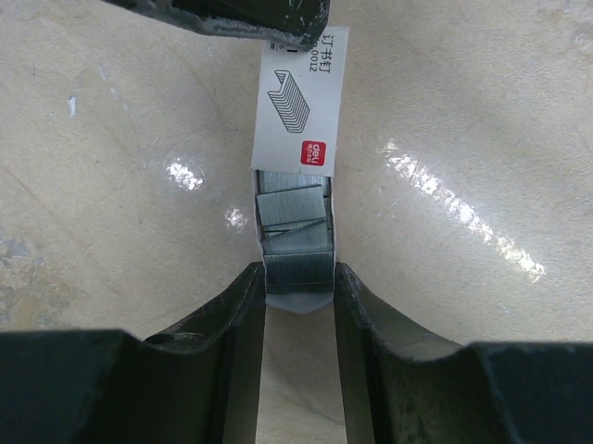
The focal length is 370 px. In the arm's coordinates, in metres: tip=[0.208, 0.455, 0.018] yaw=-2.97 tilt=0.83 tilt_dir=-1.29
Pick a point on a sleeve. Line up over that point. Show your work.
Sleeve: pixel (299, 102)
Spot straight below the gripper: (300, 271)
Error right in the image ≈ 0.002 m
Error up in the image ≈ 0.063 m
Image right, in the arm's axes = (cos(yaw), sin(yaw)) = (cos(-2.97), sin(-2.97)) = (-0.985, -0.171)
Image up, in the arm's axes = (-sin(yaw), cos(yaw)) = (0.171, -0.985)
Move = error right × image right + error up × image up = 0.002 × (-0.985, -0.171) + 0.063 × (0.171, -0.985) = (0.009, -0.062) m
New position = tip + move = (0.208, 0.455) + (0.009, -0.062) = (0.217, 0.393) m
Length of the move = √(0.009² + (-0.062)²) = 0.063 m
Already lined up (within 0.02 m)? 0.063 ≥ 0.02, so no
